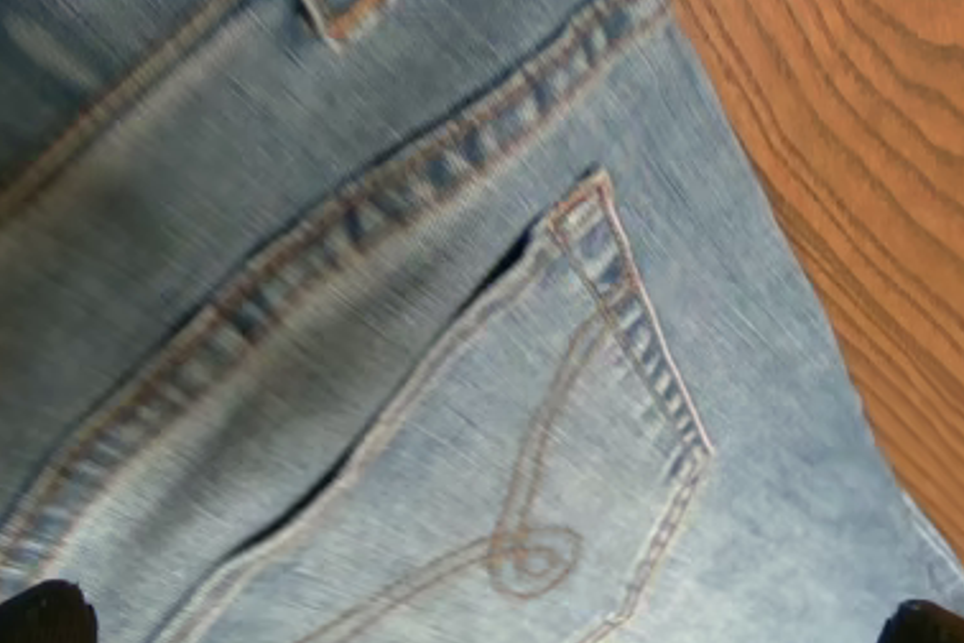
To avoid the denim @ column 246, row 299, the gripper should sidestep right.
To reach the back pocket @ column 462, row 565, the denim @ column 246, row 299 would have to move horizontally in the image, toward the right.
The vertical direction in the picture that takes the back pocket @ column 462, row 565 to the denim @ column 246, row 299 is up.
